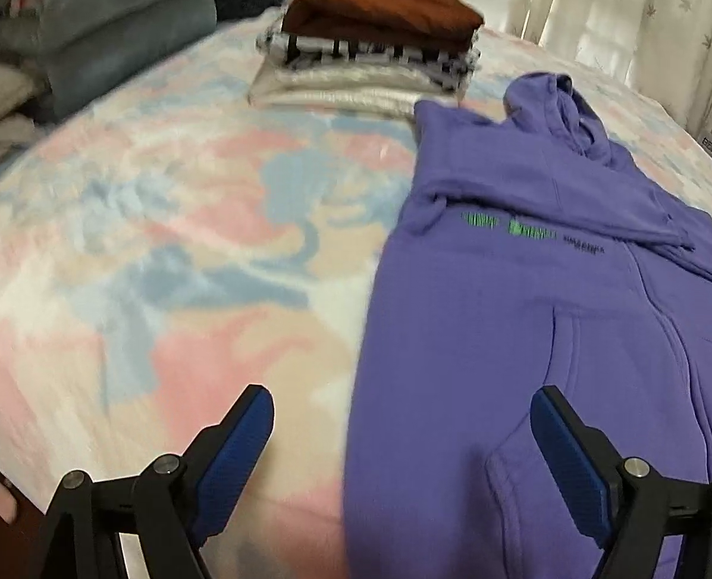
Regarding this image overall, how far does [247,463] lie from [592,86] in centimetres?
116.5

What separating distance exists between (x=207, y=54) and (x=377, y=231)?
2.138ft

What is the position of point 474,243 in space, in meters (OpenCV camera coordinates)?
(0.092, -0.036, 0.273)

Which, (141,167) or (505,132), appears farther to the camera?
(505,132)

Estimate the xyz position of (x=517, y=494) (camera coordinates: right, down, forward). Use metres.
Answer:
(0.070, 0.092, 0.133)

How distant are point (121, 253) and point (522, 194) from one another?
0.354 meters

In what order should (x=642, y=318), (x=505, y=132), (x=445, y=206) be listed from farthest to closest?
1. (x=505, y=132)
2. (x=445, y=206)
3. (x=642, y=318)

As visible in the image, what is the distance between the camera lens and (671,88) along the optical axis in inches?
33.20

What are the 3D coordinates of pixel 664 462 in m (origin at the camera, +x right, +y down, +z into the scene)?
(0.175, 0.102, 0.138)

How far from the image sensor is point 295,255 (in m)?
0.258

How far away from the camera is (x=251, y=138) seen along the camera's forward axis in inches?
14.76

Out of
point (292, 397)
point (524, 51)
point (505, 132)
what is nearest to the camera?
point (292, 397)

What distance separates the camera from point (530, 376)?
0.182 meters

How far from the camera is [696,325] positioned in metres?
0.224

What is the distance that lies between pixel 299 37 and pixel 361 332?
401 millimetres

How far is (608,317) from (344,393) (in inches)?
7.71

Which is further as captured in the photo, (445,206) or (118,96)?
(118,96)

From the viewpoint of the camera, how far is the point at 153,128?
0.388 m

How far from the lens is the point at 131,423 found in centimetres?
15.1

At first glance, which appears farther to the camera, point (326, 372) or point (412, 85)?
point (412, 85)

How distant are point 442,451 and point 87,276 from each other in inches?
10.35

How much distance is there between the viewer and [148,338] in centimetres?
18.8

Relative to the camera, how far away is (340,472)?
154 millimetres
